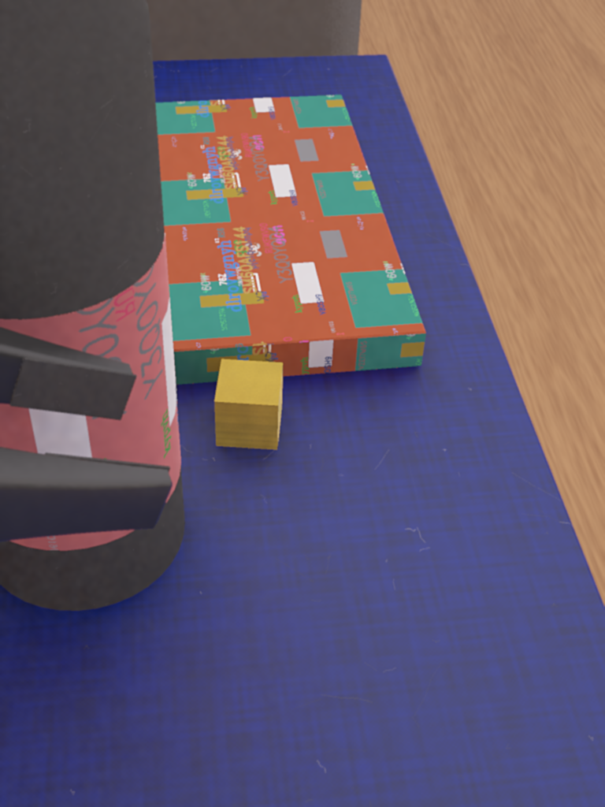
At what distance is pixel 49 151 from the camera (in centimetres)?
29.5

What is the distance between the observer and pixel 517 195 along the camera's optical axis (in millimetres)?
1872

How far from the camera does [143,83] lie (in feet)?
1.025

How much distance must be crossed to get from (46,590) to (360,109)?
0.447 m

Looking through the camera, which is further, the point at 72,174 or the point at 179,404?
the point at 179,404

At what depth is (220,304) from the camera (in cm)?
54.9

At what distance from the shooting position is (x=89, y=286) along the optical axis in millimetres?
332

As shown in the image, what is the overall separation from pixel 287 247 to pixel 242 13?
44.2 centimetres

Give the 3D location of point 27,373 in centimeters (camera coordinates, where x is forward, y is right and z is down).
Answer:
(30.6, -7.9, -0.8)

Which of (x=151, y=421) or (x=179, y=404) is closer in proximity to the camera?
(x=151, y=421)

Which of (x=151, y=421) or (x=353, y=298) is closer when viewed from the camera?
(x=151, y=421)

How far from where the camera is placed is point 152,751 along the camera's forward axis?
15.59 inches

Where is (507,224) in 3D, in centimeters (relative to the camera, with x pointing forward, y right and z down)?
(180.4, 34.7, -30.2)

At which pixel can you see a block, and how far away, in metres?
(248, 403), 0.489 metres

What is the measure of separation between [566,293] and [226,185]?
3.748 feet

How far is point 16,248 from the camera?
313 mm

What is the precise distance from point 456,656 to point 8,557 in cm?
18.4

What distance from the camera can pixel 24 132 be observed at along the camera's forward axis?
289 mm
